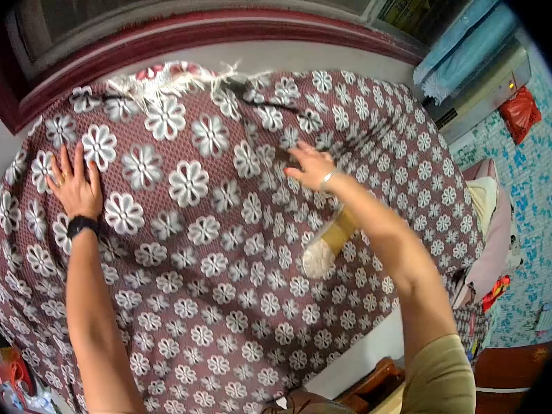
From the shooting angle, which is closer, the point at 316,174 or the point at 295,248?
the point at 316,174

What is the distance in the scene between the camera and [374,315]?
0.839 m

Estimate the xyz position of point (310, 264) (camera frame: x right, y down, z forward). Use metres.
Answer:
(0.126, 0.208, 0.750)

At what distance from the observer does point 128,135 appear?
0.969 ft

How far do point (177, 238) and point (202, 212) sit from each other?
91 millimetres

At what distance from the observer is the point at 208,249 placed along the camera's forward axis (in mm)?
521

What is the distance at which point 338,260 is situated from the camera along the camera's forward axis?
86.5cm

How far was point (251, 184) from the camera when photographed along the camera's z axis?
0.508 m

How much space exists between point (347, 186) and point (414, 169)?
0.826 meters

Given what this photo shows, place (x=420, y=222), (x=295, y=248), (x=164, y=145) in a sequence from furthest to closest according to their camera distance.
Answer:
(x=420, y=222) → (x=295, y=248) → (x=164, y=145)

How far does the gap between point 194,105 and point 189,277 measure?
1.491ft

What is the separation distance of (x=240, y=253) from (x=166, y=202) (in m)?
0.300

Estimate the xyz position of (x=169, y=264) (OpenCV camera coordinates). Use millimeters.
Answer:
(-273, 147, 483)

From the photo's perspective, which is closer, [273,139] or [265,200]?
[273,139]

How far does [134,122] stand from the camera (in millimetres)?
297

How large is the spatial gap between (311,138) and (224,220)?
13.93 inches

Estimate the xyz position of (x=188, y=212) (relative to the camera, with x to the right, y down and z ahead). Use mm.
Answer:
(-179, 10, 409)

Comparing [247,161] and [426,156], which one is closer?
[247,161]

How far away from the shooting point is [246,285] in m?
0.675

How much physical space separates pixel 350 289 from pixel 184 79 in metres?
0.950

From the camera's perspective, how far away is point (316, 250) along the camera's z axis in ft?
2.502

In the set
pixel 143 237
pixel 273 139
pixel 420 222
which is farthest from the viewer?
pixel 420 222

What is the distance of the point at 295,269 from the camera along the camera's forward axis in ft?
2.638
